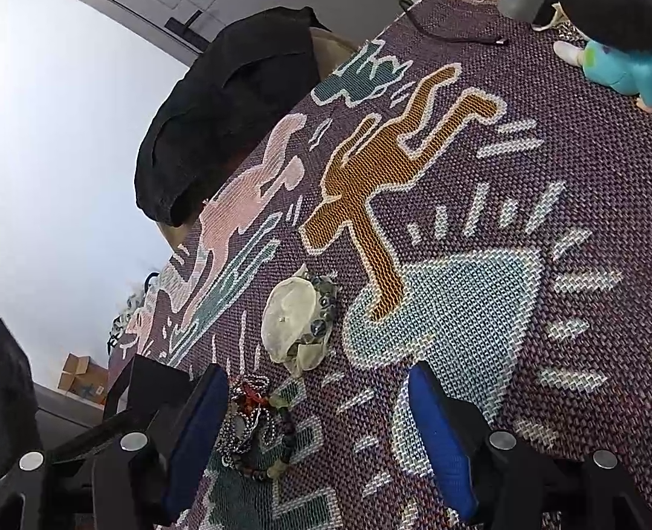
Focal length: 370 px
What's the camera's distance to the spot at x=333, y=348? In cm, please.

About 21.3 cm.

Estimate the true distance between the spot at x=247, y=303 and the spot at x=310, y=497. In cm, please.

About 18.6 cm.

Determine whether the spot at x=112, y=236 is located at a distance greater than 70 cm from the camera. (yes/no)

Yes.

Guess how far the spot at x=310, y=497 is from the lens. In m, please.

About 0.169 m.

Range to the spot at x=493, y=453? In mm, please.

About 68 mm.

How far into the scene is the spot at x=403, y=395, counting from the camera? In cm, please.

About 16.3 cm.

